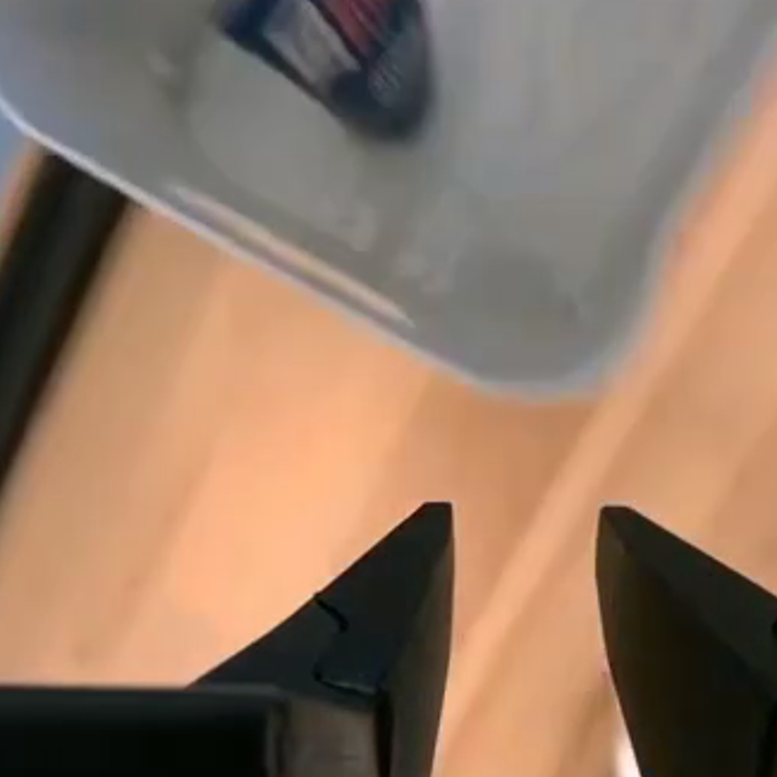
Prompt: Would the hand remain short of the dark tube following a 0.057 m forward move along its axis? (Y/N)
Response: Y

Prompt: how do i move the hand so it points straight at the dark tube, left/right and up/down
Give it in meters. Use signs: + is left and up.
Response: (0.04, 0.08)

